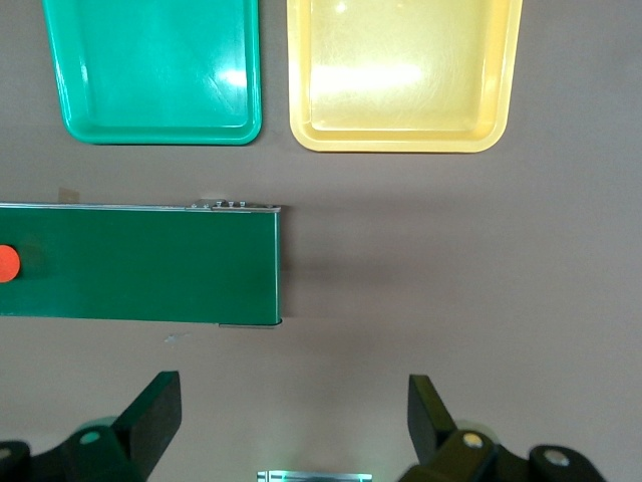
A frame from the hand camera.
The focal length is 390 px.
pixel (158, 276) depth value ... 49.2 cm
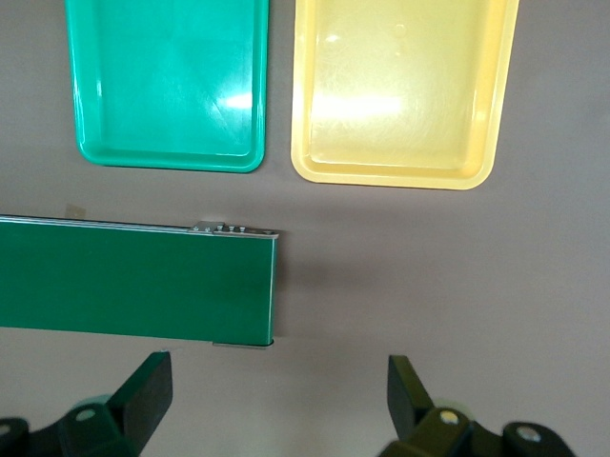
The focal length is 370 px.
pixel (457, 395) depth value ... 58.7 cm
